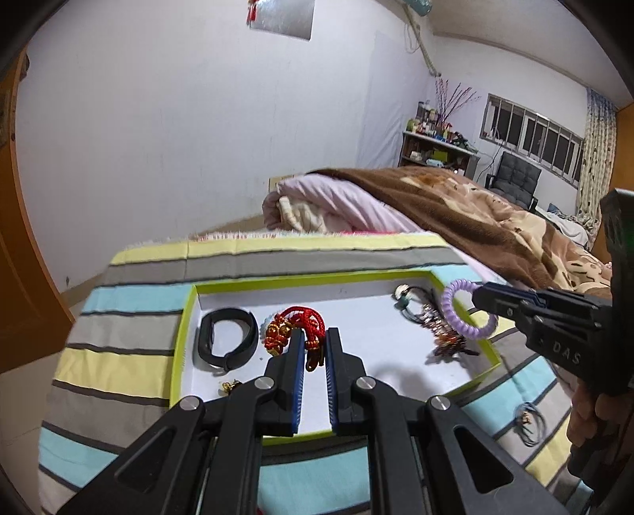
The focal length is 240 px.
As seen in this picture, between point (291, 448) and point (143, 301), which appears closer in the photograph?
point (291, 448)

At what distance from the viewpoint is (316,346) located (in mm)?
112

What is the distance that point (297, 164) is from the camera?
139.6 centimetres

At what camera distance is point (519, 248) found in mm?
537

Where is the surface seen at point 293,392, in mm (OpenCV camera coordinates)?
(-6, 38, 70)

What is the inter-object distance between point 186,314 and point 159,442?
166 millimetres

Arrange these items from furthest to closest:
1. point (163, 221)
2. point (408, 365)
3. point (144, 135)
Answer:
point (163, 221), point (144, 135), point (408, 365)

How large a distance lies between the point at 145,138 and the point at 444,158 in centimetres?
240.9

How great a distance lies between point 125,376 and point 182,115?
1090 millimetres

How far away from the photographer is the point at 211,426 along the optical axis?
56 mm

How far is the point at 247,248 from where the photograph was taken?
1.100 ft

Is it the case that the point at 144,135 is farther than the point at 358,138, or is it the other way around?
the point at 358,138

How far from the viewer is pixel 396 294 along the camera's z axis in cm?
27.7

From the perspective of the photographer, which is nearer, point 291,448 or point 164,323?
point 291,448

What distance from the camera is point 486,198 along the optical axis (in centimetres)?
89.6

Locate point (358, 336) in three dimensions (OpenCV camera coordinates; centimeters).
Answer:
(4.5, 6.4, 23.1)

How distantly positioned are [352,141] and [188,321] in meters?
1.788

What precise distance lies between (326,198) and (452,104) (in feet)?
7.892

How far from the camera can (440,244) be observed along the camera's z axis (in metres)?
0.408

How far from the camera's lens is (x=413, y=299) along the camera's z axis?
28.0cm

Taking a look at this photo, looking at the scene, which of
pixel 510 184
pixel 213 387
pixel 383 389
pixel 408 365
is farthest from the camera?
pixel 510 184

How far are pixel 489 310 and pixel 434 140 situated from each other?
233.7cm

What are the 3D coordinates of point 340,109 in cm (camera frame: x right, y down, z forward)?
(18.9, -108.9, 136.1)
